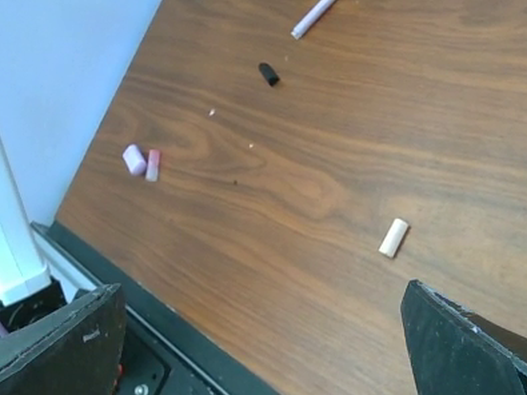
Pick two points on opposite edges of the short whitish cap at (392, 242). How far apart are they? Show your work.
Physical size ≈ 3.1 cm
Edge pixels: (386, 255), (403, 220)
Size in pixels = sqrt((403 - 386)^2 + (255 - 220)^2) = 39 px
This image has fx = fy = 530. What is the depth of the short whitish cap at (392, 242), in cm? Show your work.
Distance from the camera = focal length * physical size / size in pixels = 530 * 3.1 / 39 = 42.1 cm
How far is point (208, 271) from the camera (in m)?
0.542
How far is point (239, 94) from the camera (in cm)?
59.4
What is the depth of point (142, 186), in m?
0.654
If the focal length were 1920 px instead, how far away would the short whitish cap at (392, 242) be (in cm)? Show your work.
Distance from the camera = focal length * physical size / size in pixels = 1920 * 3.1 / 39 = 152.6 cm
